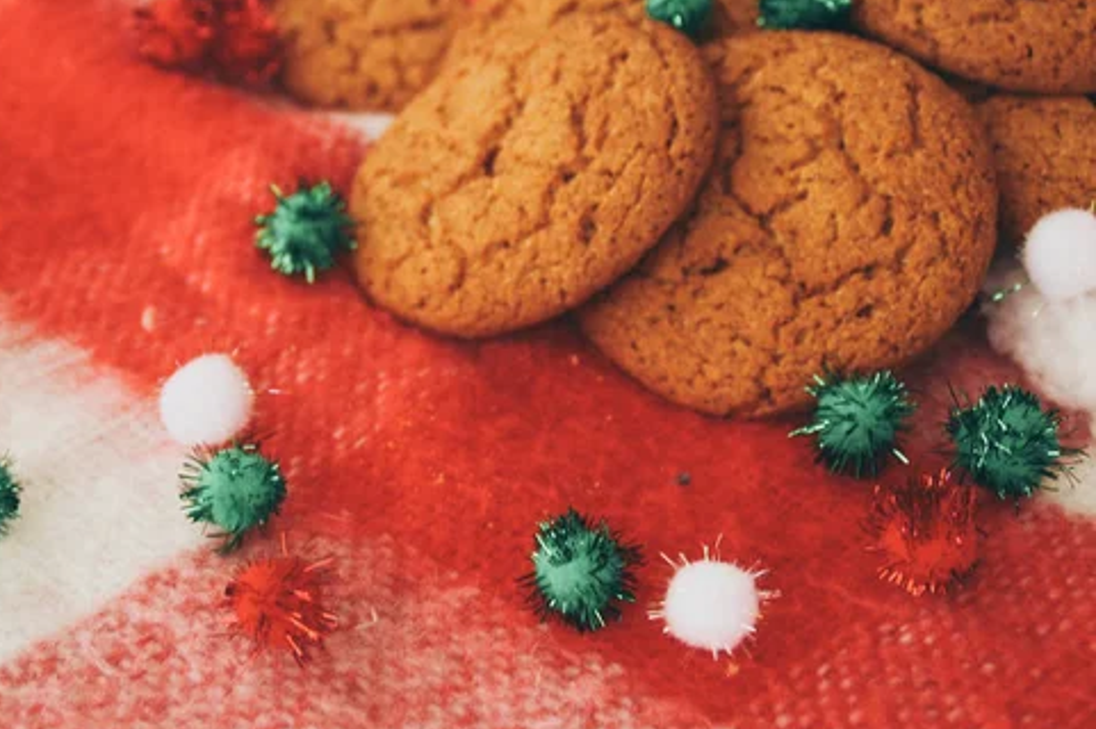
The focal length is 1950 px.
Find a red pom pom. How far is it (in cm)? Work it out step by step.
Pixel: (926, 531)
Opposite edges: (921, 593), (928, 474)
Apparent span = √((928 − 921)² + (593 − 474)²) = 119 px
True span ≈ 1.5 cm
Distance from the camera = focal length × true span / apparent span = 1950 × 1.5 / 119 = 24.6 cm
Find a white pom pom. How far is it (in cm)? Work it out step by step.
Pixel: (712, 604)
Opposite edges: (652, 616), (769, 593)
Apparent span = √((769 − 652)² + (616 − 593)²) = 119 px
True span ≈ 1.5 cm
Distance from the camera = focal length × true span / apparent span = 1950 × 1.5 / 119 = 24.6 cm
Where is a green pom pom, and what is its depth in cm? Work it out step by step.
Pixel: (1008, 443)
Opposite edges: (949, 415), (1065, 468)
Apparent span = √((1065 − 949)² + (468 − 415)²) = 128 px
True span ≈ 1.7 cm
Distance from the camera = focal length × true span / apparent span = 1950 × 1.7 / 128 = 25.9 cm
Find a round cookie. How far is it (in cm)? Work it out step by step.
Pixel: (810, 228)
Opposite edges: (659, 392), (942, 83)
Apparent span = √((942 − 659)² + (392 − 83)²) = 419 px
True span ≈ 5.8 cm
Distance from the camera = focal length × true span / apparent span = 1950 × 5.8 / 419 = 27.0 cm
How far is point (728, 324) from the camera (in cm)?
27.3
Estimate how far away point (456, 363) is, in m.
0.283
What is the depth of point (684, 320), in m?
0.276
